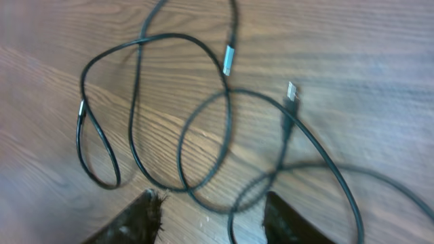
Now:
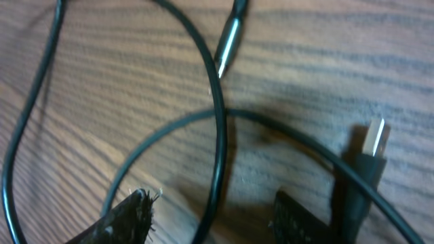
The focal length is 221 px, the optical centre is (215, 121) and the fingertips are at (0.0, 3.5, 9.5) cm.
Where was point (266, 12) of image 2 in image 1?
[246, 40]
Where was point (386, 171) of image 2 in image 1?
[302, 107]
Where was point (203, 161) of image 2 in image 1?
[222, 117]
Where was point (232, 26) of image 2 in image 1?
[229, 48]
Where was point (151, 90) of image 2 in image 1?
[193, 86]
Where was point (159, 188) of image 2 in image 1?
[203, 134]
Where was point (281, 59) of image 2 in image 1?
[254, 62]
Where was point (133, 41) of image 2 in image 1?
[181, 62]
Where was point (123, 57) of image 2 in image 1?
[177, 71]
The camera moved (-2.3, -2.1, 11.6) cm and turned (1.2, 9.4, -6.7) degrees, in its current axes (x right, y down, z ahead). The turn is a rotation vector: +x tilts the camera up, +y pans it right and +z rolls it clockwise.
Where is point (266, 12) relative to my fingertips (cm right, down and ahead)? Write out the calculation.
In image 1: (246, 40)
Lens distortion: small
With the camera's turn undone = (246, 40) rotated by (-1.2, -9.4, 6.7) degrees = (218, 48)
Disparity in x = 218 - 266 = -48 px
Pixels from centre = 218 - 215 = 3 px
Depth = (focal length × move right - pixels from centre × move ahead) / disparity = (221 × (-2.3) - 3 × 11.6) / (-48) = (-508.3 - 34.8) / (-48) = -543.1 / (-48) = 11.3 cm
Right of the camera = (x - centre x) × depth / focal length = (266 - 215) × 11.3 / 221 = 2.6 cm
Down from the camera = (y - centre y) × depth / focal length = (12 - 121) × 11.3 / 221 = -5.6 cm
From the fingertips = (right, down, depth) - fingertips = (2.6, -5.6, 11.3) - (0.0, 3.5, 9.5) = (2.6, -9.1, 1.8) cm
Between the fingers? no
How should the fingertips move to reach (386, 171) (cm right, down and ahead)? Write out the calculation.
In image 1: (302, 107)
Lens distortion: small
With the camera's turn undone = (302, 107) rotated by (-1.2, -9.4, 6.7) degrees = (263, 120)
Disparity in x = 263 - 386 = -123 px
Pixels from centre = 263 - 215 = 48 px
Depth = (focal length × move right - pixels from centre × move ahead) / disparity = (221 × (-2.3) - 48 × 11.6) / (-123) = (-508.3 - 556.8) / (-123) = -1065.1 / (-123) = 8.7 cm
Right of the camera = (x - centre x) × depth / focal length = (386 - 215) × 8.7 / 221 = 6.7 cm
Down from the camera = (y - centre y) × depth / focal length = (171 - 121) × 8.7 / 221 = 2.0 cm
From the fingertips = (right, down, depth) - fingertips = (6.7, 2.0, 8.7) - (0.0, 3.5, 9.5) = (6.7, -1.5, -0.8) cm
Between the fingers? no
